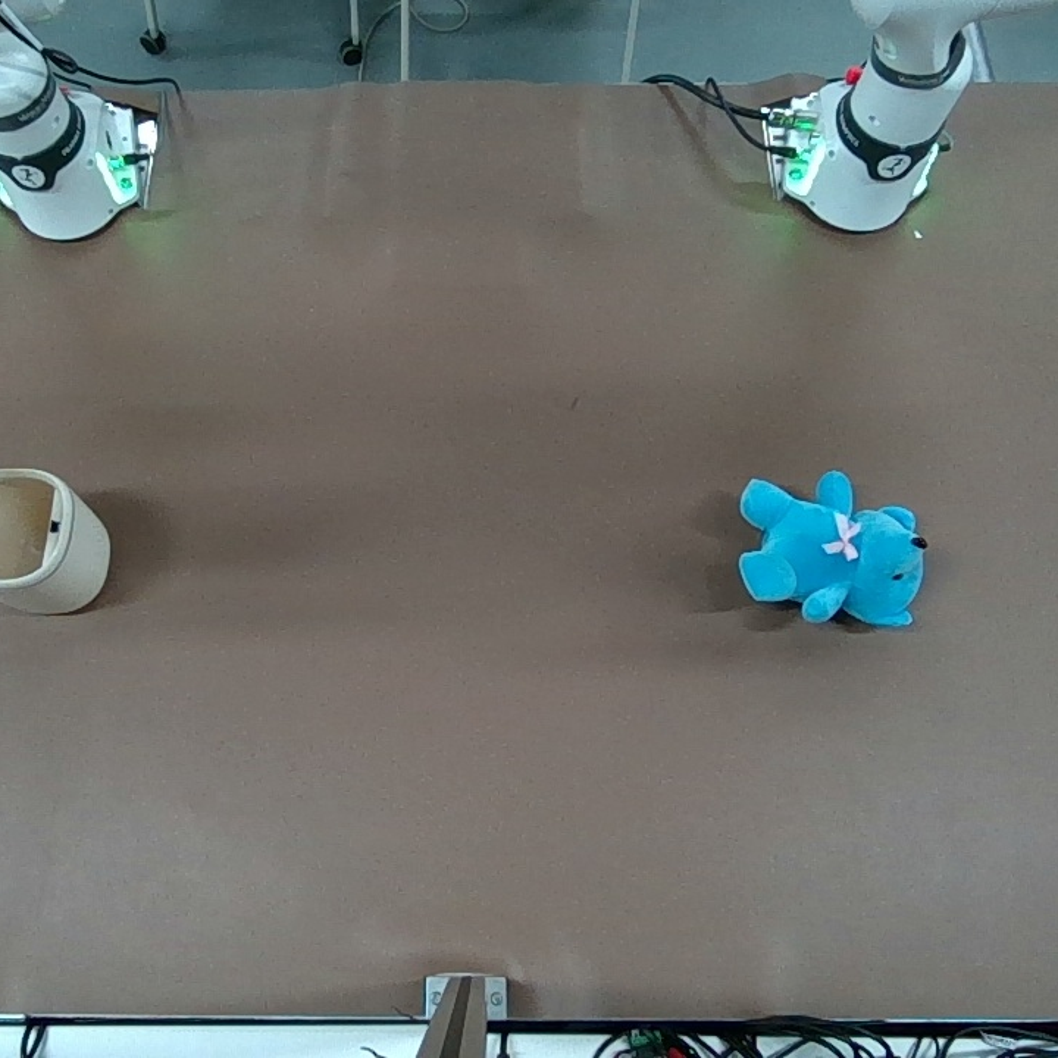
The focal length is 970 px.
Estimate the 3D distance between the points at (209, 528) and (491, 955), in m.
0.568
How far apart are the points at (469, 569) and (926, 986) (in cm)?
62.7
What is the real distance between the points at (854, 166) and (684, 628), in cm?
61.7
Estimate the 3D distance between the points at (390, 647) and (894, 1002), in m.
0.621
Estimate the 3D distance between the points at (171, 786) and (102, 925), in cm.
14.9
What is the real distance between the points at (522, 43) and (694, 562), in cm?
184.4
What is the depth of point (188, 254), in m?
1.282
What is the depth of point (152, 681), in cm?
108.4
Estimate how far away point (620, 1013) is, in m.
0.953
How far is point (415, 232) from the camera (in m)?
1.279
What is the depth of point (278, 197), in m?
1.315
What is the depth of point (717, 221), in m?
1.285
